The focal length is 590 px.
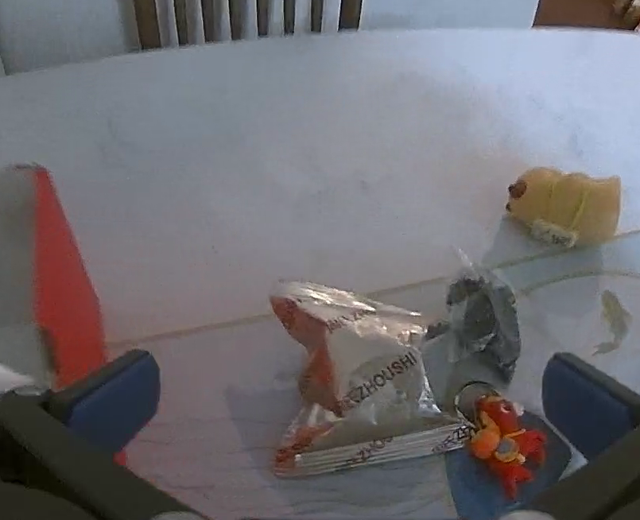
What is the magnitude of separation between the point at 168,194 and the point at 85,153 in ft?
0.271

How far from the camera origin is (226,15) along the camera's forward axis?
104.2cm

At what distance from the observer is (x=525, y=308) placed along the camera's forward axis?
0.333 m

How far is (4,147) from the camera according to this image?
0.407 meters

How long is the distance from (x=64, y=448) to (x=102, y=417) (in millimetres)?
30

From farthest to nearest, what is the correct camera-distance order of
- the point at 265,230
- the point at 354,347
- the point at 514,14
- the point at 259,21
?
the point at 514,14 → the point at 259,21 → the point at 265,230 → the point at 354,347

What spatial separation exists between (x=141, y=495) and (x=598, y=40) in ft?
2.044

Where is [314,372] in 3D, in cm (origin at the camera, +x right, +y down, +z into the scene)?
(-0.3, 5.2, 27.2)

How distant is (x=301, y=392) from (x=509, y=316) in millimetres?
115

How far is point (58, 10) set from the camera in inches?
38.66

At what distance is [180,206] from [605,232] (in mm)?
271

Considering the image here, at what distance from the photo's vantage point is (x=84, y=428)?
99mm

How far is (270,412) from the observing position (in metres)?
0.287

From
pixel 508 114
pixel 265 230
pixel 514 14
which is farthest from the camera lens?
pixel 514 14

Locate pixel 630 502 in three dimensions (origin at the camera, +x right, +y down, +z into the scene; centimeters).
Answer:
(4.1, 3.3, 6.7)

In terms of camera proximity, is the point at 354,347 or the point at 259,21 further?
the point at 259,21

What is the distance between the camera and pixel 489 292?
296mm

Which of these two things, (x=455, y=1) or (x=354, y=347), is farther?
(x=455, y=1)

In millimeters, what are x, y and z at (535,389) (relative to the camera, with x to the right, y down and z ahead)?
(114, 70, 297)

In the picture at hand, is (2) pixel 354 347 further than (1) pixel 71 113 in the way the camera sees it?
No

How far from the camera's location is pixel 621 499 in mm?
65

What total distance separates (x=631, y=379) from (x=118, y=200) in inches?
13.23

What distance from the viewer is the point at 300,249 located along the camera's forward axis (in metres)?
0.355
